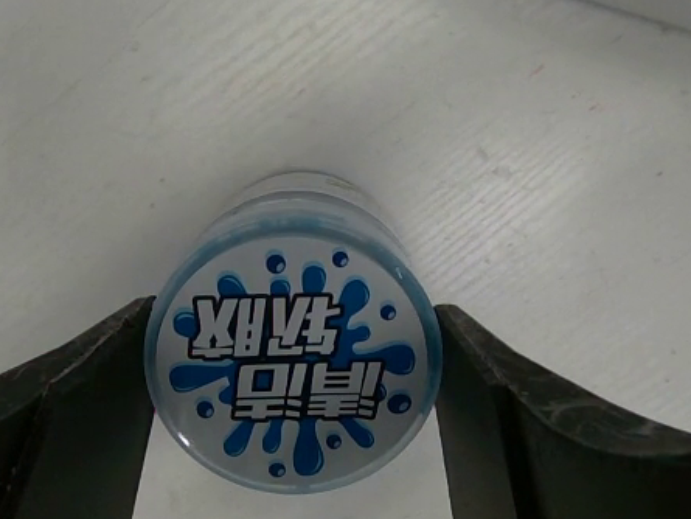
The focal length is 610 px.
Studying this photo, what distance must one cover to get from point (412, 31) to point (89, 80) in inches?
3.91

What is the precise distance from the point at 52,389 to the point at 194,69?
122 millimetres

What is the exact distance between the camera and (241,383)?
0.130 meters

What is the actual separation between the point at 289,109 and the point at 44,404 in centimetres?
12.5

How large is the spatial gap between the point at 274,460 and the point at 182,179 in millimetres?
96

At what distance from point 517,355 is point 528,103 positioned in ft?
0.355

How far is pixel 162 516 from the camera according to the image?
0.716 ft

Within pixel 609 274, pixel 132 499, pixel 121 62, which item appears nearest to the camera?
pixel 132 499

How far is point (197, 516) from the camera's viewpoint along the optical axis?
21.9 cm

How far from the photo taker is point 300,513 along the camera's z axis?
8.69 inches

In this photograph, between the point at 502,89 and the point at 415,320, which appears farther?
the point at 502,89

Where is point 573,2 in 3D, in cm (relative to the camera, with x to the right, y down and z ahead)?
(6.8, -7.7, 18.4)

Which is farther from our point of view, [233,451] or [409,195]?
[409,195]

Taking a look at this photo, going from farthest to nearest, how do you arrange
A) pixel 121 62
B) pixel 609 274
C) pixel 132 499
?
1. pixel 609 274
2. pixel 121 62
3. pixel 132 499

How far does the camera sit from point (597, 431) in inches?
2.87

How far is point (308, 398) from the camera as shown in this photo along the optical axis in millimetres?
131

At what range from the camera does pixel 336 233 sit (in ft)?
0.404

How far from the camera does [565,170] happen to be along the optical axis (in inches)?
7.70

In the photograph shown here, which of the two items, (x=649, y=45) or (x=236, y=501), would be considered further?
(x=236, y=501)

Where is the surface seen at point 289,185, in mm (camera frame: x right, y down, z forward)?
(-16, -21, 175)

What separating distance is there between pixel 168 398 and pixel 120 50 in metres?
0.110

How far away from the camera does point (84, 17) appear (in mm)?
177

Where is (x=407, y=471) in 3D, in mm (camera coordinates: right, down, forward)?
(22, 75, 219)
